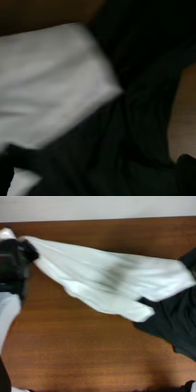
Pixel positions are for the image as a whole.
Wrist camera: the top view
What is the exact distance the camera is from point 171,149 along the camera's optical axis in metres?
0.270

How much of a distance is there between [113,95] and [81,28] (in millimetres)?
124

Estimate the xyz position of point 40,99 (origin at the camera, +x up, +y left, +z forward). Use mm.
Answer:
(-2, 101, 310)

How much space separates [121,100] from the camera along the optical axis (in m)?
0.284

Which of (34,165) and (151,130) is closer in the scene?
(151,130)

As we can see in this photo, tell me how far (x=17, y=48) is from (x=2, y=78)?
0.206 ft

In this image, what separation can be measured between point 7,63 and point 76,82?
13.2 cm

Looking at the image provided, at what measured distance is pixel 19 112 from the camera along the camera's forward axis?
0.318 meters

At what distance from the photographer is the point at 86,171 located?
298 millimetres

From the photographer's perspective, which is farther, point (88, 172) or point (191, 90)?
point (88, 172)

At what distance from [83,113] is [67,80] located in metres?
0.062

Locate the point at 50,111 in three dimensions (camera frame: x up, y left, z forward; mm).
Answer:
(-23, 83, 308)

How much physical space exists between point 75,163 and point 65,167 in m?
0.021

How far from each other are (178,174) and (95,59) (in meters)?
0.226

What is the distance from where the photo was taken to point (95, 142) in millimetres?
295

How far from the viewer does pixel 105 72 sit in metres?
0.287

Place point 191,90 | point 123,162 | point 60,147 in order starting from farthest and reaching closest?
point 60,147
point 123,162
point 191,90

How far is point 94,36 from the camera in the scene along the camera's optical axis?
292mm

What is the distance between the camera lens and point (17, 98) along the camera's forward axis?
1.046 feet

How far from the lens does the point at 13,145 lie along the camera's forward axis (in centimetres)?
32.6

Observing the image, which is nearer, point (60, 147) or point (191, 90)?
point (191, 90)

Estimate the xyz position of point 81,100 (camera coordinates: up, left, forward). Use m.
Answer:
(-0.004, 0.028, 0.297)

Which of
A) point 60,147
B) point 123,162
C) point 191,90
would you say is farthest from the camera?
point 60,147
